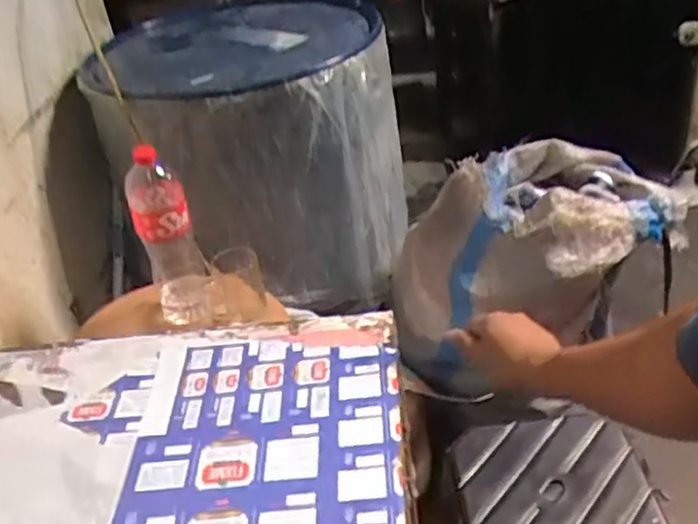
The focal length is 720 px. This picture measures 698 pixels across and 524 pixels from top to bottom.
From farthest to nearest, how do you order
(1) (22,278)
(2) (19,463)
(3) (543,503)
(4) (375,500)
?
(1) (22,278) → (3) (543,503) → (2) (19,463) → (4) (375,500)

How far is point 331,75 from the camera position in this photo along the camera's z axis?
1269 mm

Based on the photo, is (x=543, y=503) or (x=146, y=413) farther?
(x=543, y=503)

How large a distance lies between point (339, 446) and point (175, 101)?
71.6 cm

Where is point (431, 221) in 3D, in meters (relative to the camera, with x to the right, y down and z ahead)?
(0.145, -0.071, 1.276)

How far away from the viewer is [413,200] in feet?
8.57

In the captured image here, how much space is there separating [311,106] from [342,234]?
241 millimetres

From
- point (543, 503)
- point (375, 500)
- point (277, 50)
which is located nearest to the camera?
point (375, 500)

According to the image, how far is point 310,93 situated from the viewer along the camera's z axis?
1.28 meters

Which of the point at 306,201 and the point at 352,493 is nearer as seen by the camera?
the point at 352,493

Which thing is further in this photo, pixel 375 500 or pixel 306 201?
pixel 306 201

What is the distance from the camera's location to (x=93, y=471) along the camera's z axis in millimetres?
683

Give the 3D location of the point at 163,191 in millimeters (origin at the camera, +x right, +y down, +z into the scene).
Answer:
(-296, -112, 1160)

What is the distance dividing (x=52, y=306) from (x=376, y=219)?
60.6 cm

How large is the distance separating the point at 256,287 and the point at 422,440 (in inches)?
14.47

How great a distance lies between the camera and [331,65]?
1.25 meters

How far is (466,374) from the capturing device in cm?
132.1

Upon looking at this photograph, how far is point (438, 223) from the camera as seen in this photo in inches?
50.59

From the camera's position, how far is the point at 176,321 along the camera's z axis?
1.25 metres

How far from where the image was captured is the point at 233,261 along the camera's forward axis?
47.55 inches

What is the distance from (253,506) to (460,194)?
31.42 inches

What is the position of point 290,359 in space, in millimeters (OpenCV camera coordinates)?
(-63, 104, 776)

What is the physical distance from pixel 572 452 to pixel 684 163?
158.8cm
